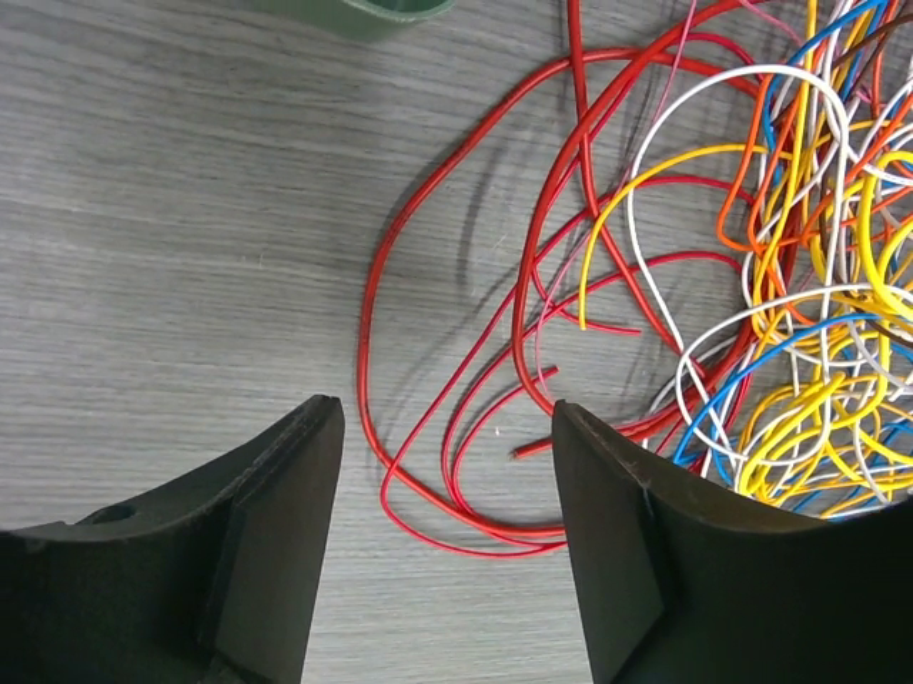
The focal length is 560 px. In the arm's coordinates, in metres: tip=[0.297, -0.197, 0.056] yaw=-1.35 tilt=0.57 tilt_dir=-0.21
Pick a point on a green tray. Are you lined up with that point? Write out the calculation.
Green tray: pixel (363, 20)
Spot straight below the gripper: (413, 356)
Offset right in the image ≈ -0.012 m
Offset up in the image ≈ 0.098 m
Image right, in the arm's axes = (cos(yaw), sin(yaw)) = (cos(-1.35), sin(-1.35)) = (0.219, -0.976)
Image up, in the arm's axes = (-sin(yaw), cos(yaw)) = (0.976, 0.219)
Move = offset right × image right + offset up × image up = -0.012 × (0.219, -0.976) + 0.098 × (0.976, 0.219) = (0.093, 0.033) m
Goal = tip + move = (0.297, -0.197) + (0.093, 0.033) = (0.390, -0.164) m
Distance to move = √(0.093² + 0.033²) = 0.099 m
Lined up (within 0.02 m)? 0.099 ≥ 0.02, so no
